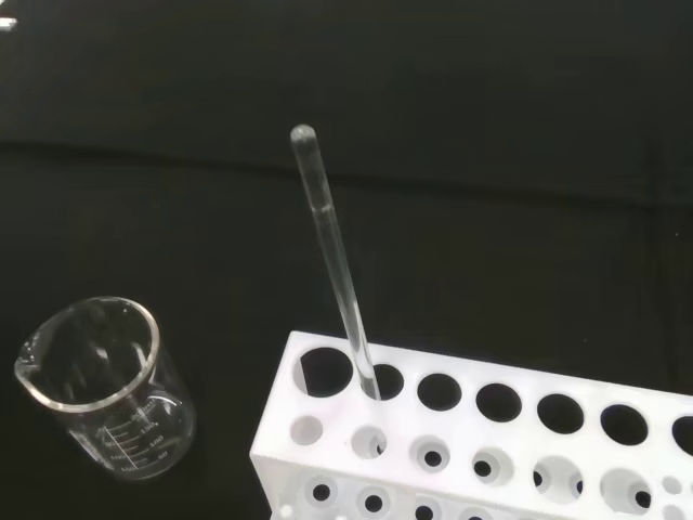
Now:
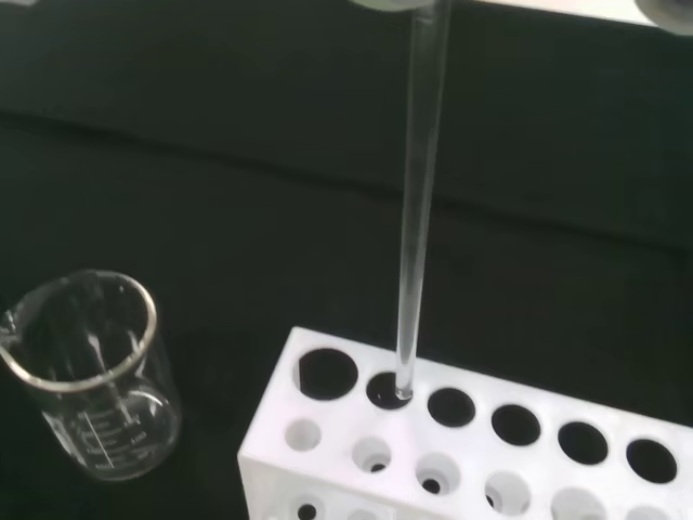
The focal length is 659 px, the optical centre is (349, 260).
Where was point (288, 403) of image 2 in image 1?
[291, 403]
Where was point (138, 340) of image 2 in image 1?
[145, 354]
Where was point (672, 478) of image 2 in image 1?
[644, 439]
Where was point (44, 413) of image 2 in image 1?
[69, 429]
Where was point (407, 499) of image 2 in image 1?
[402, 480]
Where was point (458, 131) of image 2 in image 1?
[435, 109]
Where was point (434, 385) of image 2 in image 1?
[423, 373]
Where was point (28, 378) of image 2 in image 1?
[50, 403]
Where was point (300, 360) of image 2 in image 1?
[300, 360]
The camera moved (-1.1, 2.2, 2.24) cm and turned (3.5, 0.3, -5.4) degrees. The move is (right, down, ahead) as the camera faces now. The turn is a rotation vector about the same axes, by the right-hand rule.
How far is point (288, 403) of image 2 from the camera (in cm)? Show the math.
In image 1: (291, 403)
Lens distortion: small
Corrected for the turn = (291, 403) rotated by (-3.5, -0.3, 5.4) degrees = (271, 439)
Disparity in y = 439 - 403 = 36 px
Pixels from centre = 439 - 260 = 179 px
Depth = (focal length * move down - pixels from centre * move ahead) / disparity = (659 * 2.2 - 179 * 2.24) / 36 = (1449.8 - 400.96) / 36 = 1048.84 / 36 = 29.1 cm
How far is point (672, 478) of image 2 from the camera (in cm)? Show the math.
In image 1: (644, 439)
Lens distortion: small
Corrected for the turn = (644, 439) rotated by (-3.5, -0.3, 5.4) degrees = (625, 510)
Disparity in x = 625 - 672 = -47 px
Pixels from centre = 625 - 349 = 276 px
Depth = (focal length * move right - pixels from centre * move ahead) / disparity = (659 * (-1.1) - 276 * 2.24) / (-47) = (-724.9 - 618.24) / (-47) = -1343.14 / (-47) = 28.6 cm
